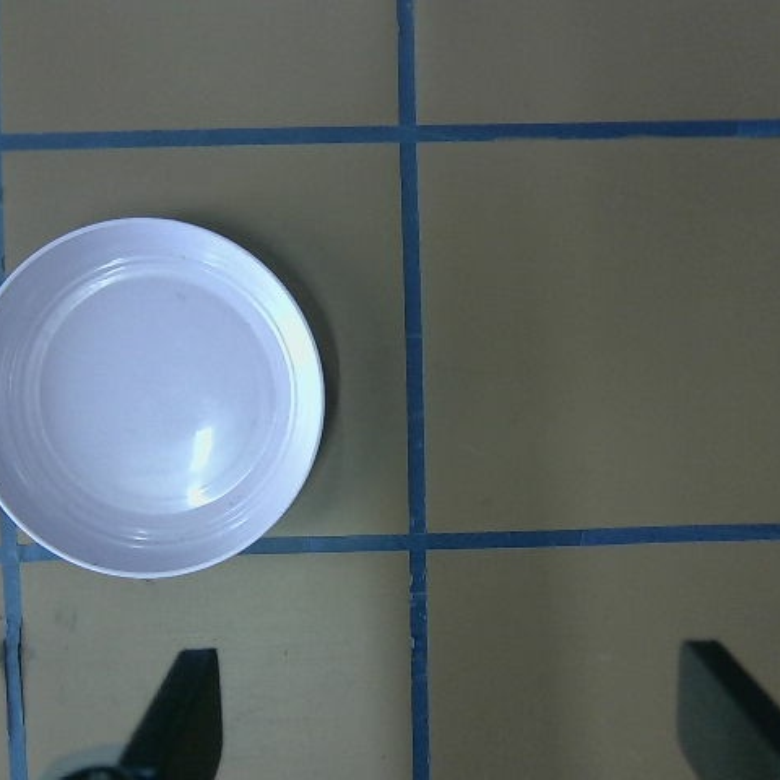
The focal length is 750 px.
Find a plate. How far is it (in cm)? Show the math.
Location: (143, 394)
Endpoints: (143, 218), (143, 577)
Size in pixels = 577 - 218 = 359 px
Physical size ≈ 19.9 cm
Distance = focal length · physical size / size in pixels = 750 · 19.9 / 359 = 41.6 cm
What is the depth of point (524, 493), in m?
0.446
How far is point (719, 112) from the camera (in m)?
0.438
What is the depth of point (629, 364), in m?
0.443
